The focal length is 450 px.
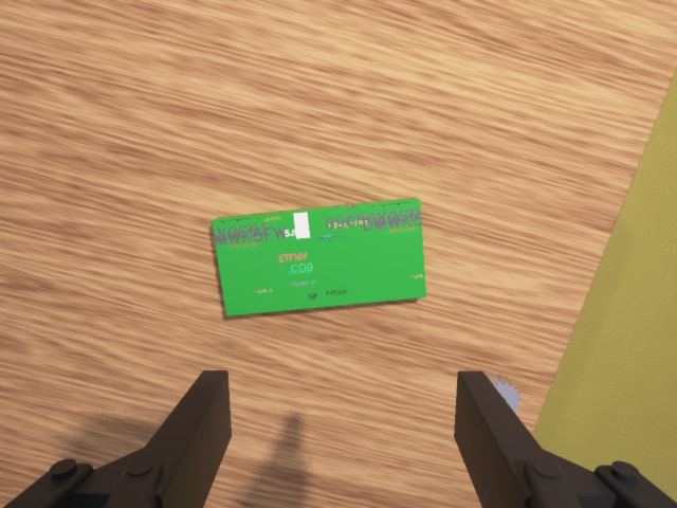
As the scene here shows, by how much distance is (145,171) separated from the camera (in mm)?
383

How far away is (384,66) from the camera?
36.4cm

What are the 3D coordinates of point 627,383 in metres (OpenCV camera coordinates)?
(0.700, 0.313, 1.084)

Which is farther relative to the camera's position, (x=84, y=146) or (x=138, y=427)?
(x=138, y=427)

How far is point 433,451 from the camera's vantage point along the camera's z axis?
1.429 feet

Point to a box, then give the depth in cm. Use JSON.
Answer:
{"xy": [321, 256], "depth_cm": 37.0}

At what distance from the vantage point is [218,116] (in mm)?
373

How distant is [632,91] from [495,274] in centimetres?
18.4

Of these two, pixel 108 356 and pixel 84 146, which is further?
pixel 108 356

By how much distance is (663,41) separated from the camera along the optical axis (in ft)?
1.176

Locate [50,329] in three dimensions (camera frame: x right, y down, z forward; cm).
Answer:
(-26.6, 7.0, 41.3)

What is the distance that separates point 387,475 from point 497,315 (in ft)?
0.629

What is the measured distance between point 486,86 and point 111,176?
1.061 feet

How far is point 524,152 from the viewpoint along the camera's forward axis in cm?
37.7

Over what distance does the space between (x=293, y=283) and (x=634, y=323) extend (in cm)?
100.7

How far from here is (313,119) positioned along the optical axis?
373mm

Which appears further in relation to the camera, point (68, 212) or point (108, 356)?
point (108, 356)

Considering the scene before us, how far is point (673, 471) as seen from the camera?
113.2cm
